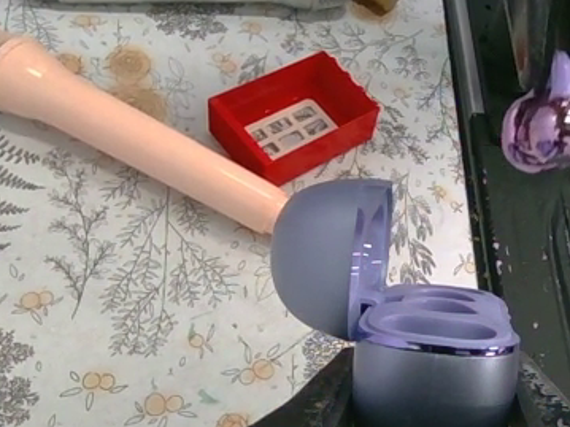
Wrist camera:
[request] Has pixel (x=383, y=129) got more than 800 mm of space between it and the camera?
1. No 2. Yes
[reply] 1.
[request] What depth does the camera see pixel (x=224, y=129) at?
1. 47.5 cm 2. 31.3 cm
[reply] 1.
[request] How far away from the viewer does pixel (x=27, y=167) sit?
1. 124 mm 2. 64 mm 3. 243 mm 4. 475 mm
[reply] 4.
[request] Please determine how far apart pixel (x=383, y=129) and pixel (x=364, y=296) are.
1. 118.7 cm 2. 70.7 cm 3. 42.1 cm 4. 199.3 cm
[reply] 3.
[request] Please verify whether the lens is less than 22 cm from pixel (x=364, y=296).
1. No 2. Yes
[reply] 2.
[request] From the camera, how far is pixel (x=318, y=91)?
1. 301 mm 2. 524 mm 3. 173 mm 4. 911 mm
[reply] 2.
